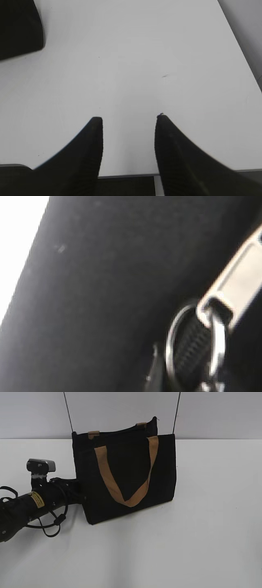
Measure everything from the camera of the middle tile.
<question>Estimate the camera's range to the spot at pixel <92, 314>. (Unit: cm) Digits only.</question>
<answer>11.6</answer>
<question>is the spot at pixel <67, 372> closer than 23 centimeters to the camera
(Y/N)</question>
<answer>Y</answer>
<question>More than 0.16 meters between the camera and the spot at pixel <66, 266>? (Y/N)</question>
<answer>N</answer>
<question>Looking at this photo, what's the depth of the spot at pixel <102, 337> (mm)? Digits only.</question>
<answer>118</answer>
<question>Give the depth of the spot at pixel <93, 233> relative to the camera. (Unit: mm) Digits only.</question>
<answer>110</answer>
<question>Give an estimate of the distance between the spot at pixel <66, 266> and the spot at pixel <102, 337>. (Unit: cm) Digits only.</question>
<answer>2.2</answer>
